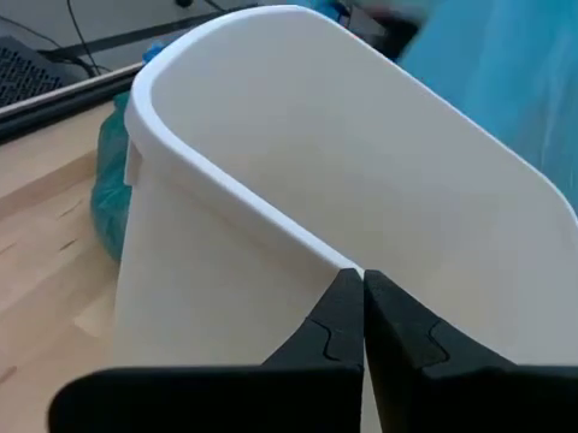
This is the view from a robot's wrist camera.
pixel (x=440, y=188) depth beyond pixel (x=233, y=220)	13 cm
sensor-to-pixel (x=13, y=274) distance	35 cm
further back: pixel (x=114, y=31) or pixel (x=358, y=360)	pixel (x=114, y=31)
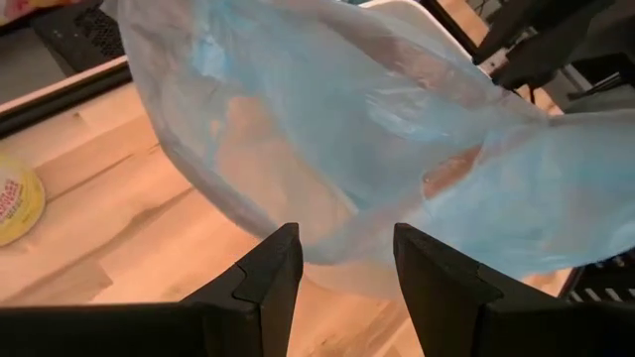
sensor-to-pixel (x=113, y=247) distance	40 cm
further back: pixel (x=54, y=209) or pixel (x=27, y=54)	pixel (x=27, y=54)
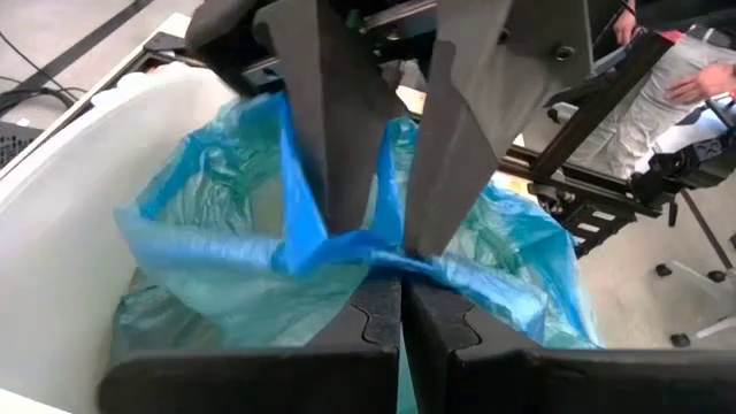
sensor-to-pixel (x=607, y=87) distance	57 cm
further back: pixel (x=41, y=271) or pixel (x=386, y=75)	pixel (x=41, y=271)
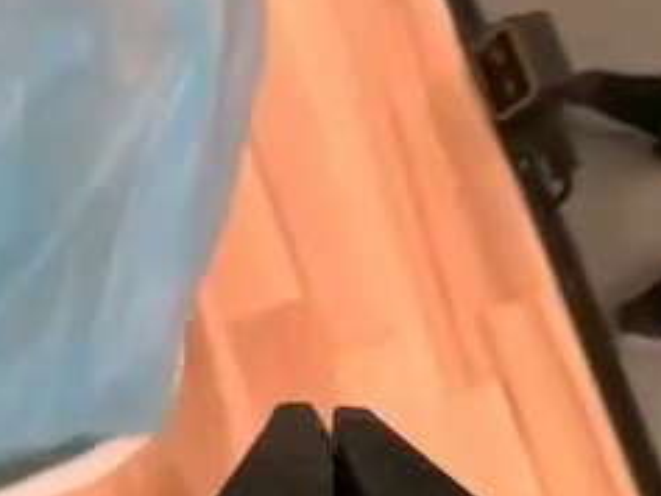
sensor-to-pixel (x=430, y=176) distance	51 cm
